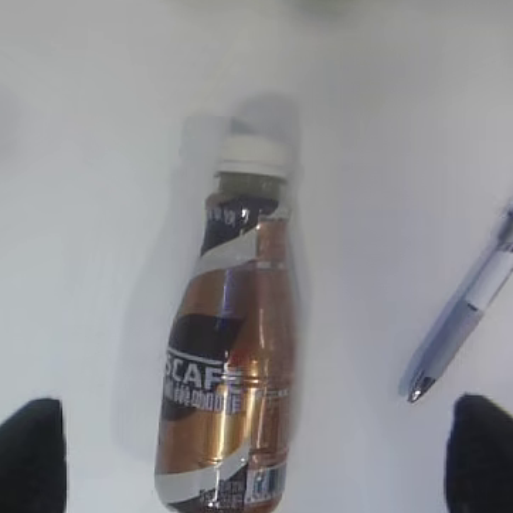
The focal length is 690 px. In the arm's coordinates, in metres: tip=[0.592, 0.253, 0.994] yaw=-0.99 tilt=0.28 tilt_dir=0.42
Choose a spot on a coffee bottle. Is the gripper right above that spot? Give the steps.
Coffee bottle: pixel (231, 373)
Going straight down, the gripper lands at: (233, 301)
Gap right in the picture ≈ -0.001 m
Gap up in the picture ≈ -0.028 m
Picture right, in the arm's axes = (cos(yaw), sin(yaw)) = (cos(-0.99), sin(-0.99)) = (0.549, -0.836)
Picture up, in the arm's axes = (-sin(yaw), cos(yaw)) = (0.836, 0.549)
Move = gap right × picture right + gap up × picture up = -0.001 × (0.549, -0.836) + (-0.028) × (0.836, 0.549) = (-0.024, -0.015) m
New position = tip + move = (0.592, 0.253) + (-0.024, -0.015) = (0.568, 0.238) m
Length of the move = √((-0.024)² + (-0.015)²) = 0.028 m
Lined up (within 0.02 m)? 0.028 ≥ 0.02, so no
